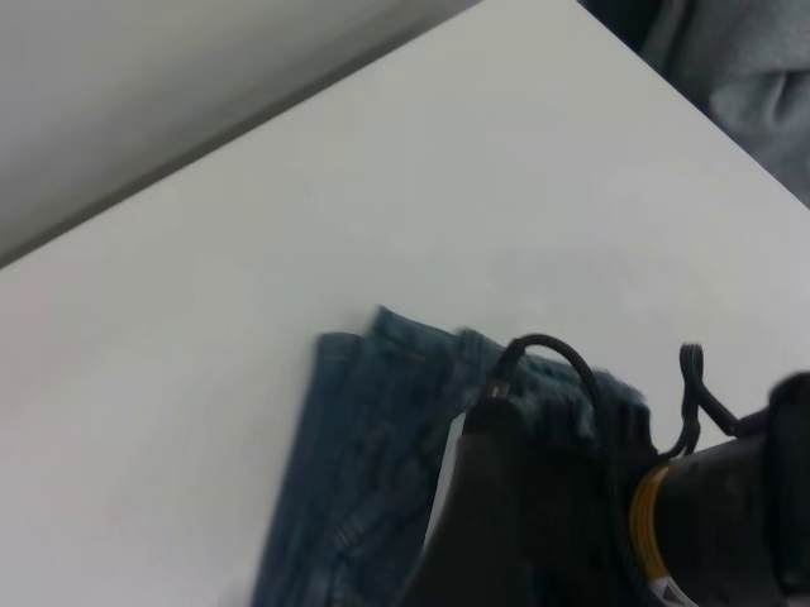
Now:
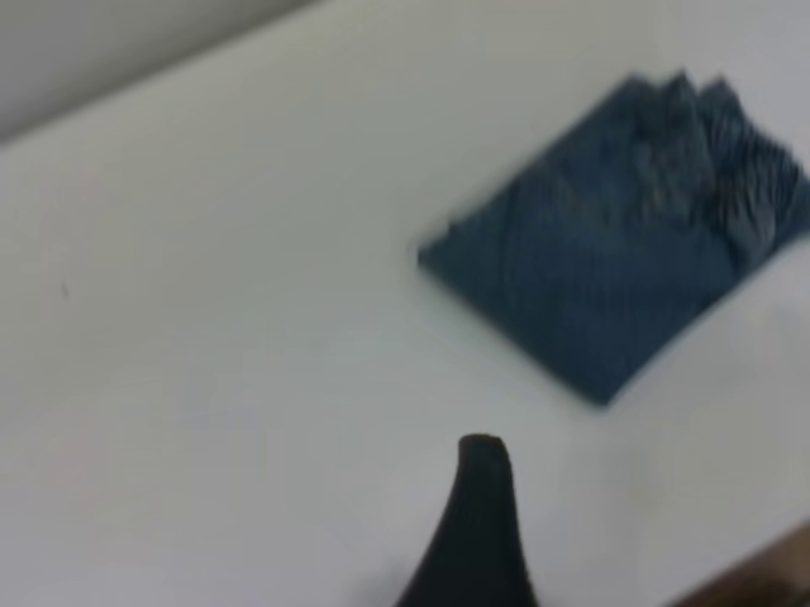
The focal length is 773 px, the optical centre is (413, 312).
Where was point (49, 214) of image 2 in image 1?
out of view
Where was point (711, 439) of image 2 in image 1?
out of view
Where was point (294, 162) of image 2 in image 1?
out of view
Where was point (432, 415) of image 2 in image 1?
out of view
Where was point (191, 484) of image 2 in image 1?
out of view
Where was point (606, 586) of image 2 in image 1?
out of view
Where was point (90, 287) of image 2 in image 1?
out of view
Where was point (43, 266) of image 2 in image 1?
out of view
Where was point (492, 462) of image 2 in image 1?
on the gripper
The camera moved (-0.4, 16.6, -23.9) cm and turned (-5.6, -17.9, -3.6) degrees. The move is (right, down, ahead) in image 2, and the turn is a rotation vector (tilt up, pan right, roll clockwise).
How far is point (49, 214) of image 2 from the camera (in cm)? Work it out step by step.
Same point in image 1: out of view, so can't triangulate
Estimated depth ≈ 60.8 cm
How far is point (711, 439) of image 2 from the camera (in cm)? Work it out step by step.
Same point in image 1: out of view, so can't triangulate
Estimated depth ≈ 53.3 cm
